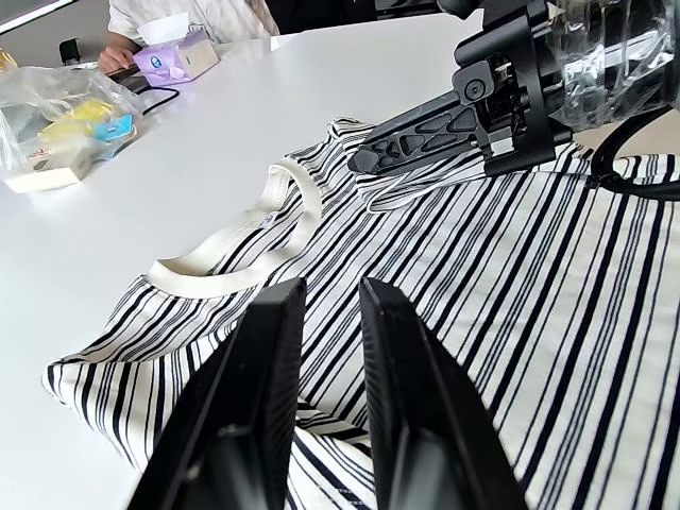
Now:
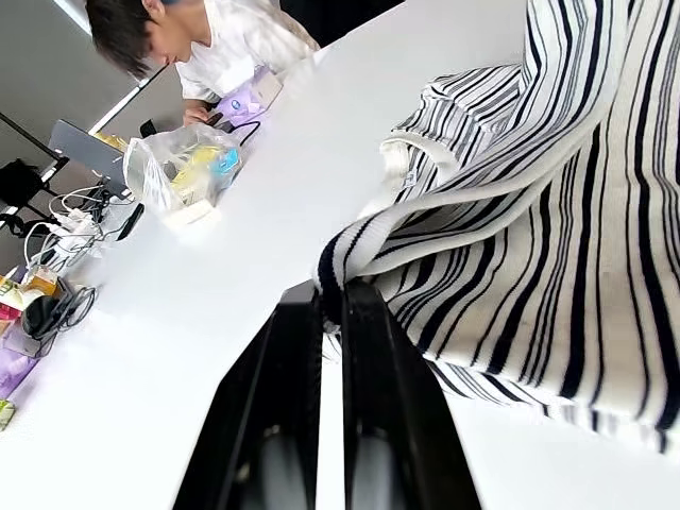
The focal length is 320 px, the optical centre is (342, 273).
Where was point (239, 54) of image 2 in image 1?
[182, 5]
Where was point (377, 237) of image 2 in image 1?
moved
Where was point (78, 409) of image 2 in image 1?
out of view
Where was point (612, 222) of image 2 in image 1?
hidden
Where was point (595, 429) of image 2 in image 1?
out of view
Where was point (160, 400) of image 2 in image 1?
out of view
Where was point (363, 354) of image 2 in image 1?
on the gripper
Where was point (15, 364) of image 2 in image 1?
out of view
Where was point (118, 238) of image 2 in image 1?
out of view
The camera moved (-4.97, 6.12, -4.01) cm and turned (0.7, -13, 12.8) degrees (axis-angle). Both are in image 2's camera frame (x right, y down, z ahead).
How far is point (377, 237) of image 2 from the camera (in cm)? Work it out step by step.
Same point in image 1: it moved, so can't triangulate
Depth by eye ~ 9.5 cm
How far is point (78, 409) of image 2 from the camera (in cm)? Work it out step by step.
Same point in image 1: out of view, so can't triangulate
Depth by eye ~ 41.5 cm
